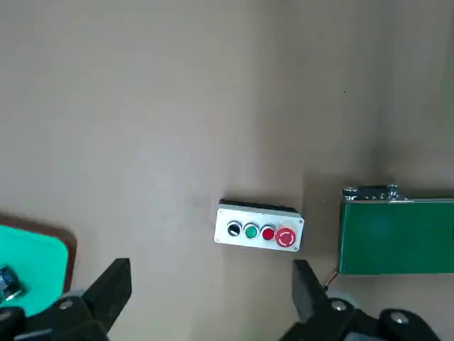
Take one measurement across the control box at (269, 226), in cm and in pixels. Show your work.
Actual size ≈ 16.8 cm
Edge pixels: (216, 221), (302, 230)
Size in the image = √((302 − 216)² + (230 − 221)²) = 86 px
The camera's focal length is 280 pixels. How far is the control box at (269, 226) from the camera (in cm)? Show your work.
Distance from the camera = focal length × actual size ÷ size in the image = 280 × 16.8 ÷ 86 = 54.7 cm
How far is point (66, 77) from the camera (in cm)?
54.8
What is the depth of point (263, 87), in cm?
55.4
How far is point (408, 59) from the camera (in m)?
0.546
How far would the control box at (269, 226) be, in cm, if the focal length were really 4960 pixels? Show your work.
Distance from the camera = focal length × actual size ÷ size in the image = 4960 × 16.8 ÷ 86 = 968.9 cm
